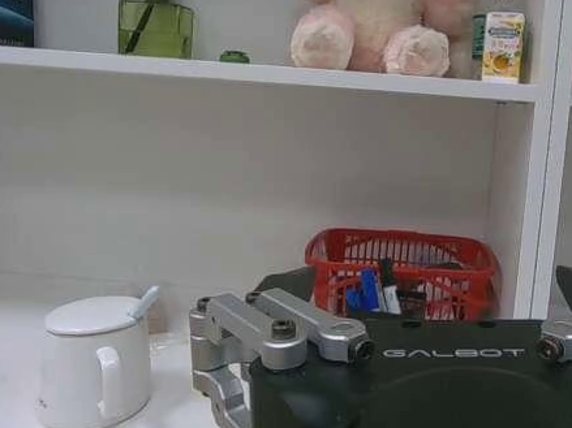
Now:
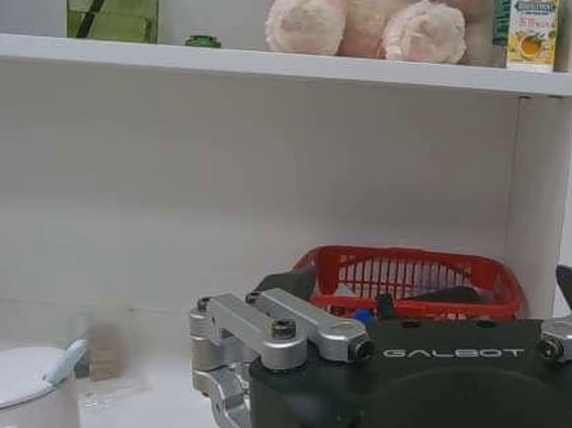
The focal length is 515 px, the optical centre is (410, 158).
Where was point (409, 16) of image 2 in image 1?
[405, 38]
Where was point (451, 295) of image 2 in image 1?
[439, 267]
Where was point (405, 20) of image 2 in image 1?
[402, 41]
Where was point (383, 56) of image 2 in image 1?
[384, 70]
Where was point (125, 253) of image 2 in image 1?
[161, 235]
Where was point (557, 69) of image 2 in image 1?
[521, 81]
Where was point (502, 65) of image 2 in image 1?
[478, 77]
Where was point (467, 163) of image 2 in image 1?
[453, 158]
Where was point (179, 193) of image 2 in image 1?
[208, 183]
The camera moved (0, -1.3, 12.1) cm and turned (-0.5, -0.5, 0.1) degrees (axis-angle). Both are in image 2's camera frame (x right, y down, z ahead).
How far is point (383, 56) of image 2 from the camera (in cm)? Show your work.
In image 1: (384, 70)
Lens distortion: small
Corrected for the turn = (384, 70) rotated by (0.5, 0.5, -0.1) degrees = (388, 65)
Disparity in y = 65 − 56 = 9 px, too small to triangulate
Estimated depth ≈ 50.2 cm
